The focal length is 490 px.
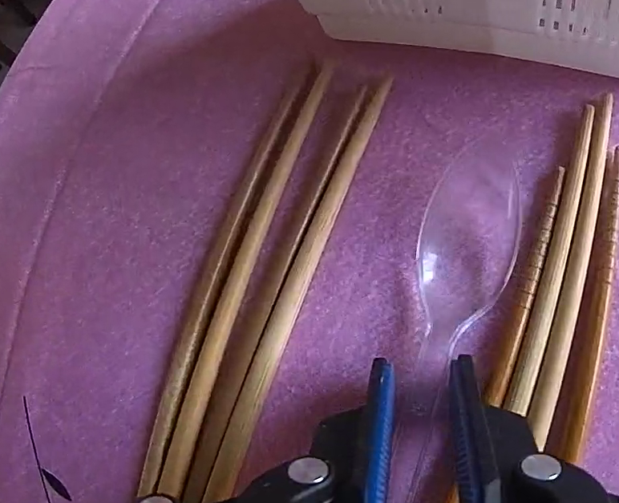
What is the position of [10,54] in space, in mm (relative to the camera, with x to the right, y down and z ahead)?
(-1047, -643, 1352)

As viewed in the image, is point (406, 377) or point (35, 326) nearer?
point (406, 377)

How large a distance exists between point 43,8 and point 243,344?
225.8 centimetres

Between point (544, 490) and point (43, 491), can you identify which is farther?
point (43, 491)

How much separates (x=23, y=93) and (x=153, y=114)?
5.11 inches

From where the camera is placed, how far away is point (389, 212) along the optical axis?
145mm

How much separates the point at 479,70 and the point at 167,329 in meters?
0.136

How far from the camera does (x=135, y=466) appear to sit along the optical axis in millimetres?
154

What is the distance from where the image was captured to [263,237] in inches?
6.23

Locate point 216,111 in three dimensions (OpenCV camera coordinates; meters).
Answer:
(-0.037, -0.053, 0.183)

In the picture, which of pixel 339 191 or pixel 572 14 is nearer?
pixel 572 14

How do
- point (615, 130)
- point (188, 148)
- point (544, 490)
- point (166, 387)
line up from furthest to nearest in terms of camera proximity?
1. point (188, 148)
2. point (166, 387)
3. point (615, 130)
4. point (544, 490)

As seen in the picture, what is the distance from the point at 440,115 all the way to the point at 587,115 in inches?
1.83

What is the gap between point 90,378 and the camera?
0.561ft

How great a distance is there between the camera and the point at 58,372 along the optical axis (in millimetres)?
178

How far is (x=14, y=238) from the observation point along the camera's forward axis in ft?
0.700

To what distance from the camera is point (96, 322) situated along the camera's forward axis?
177mm

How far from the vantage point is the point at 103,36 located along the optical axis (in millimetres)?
236

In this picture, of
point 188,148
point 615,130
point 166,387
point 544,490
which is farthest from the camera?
point 188,148

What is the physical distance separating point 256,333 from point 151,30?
162mm

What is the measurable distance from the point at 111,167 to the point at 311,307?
0.371 ft

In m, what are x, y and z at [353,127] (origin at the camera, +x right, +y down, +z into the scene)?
(0.013, -0.041, 0.158)

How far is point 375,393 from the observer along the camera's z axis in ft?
0.347
